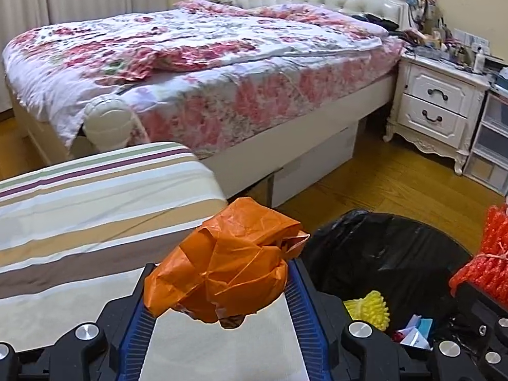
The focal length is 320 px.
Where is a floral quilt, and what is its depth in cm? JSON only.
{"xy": [199, 63], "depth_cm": 70.9}
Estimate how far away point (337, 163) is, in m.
1.464
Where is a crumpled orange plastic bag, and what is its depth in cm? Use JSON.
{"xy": [227, 266], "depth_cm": 9.3}
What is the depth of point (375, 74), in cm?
128.3
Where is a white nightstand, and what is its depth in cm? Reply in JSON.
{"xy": [440, 104], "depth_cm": 134.8}
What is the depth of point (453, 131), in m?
1.349
